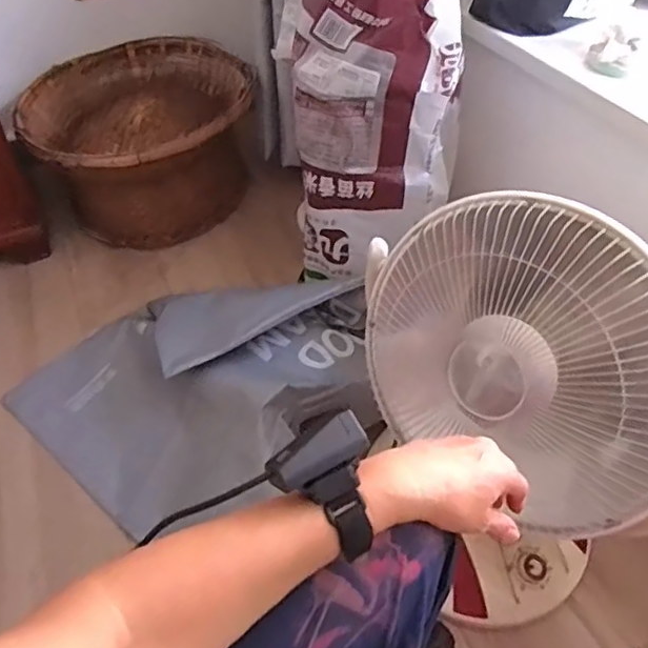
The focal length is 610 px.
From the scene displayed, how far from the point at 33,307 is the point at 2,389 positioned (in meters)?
0.223

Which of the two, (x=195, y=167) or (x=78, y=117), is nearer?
(x=195, y=167)

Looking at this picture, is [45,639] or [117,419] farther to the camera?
[117,419]

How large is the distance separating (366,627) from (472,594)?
47.0cm

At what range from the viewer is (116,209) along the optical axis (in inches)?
50.92

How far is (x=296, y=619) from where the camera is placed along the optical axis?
1.536 feet

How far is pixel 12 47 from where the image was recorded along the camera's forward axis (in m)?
1.440

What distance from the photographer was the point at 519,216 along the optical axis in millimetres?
670

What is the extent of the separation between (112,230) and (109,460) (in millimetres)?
542

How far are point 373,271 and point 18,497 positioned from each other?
0.679 meters

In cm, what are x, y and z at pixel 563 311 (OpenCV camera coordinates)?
(24.7, -1.8, 64.7)

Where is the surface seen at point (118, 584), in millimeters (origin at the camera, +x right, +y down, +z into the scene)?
(-123, 151, 383)

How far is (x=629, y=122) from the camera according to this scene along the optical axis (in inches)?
31.12

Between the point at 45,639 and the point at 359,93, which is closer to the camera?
the point at 45,639

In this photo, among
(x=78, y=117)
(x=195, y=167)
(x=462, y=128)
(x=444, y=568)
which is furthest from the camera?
(x=78, y=117)

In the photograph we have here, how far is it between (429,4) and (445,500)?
1.966 feet

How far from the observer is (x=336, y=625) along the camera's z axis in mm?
471

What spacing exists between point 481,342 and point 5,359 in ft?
2.997

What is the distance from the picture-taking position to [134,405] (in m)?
1.059

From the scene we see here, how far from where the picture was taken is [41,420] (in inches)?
42.65

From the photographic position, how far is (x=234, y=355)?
3.396ft

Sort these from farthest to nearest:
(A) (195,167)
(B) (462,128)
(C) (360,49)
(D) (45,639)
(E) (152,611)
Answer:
1. (A) (195,167)
2. (B) (462,128)
3. (C) (360,49)
4. (E) (152,611)
5. (D) (45,639)

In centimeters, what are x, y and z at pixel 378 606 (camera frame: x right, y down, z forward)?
(3.8, 20.0, 47.8)
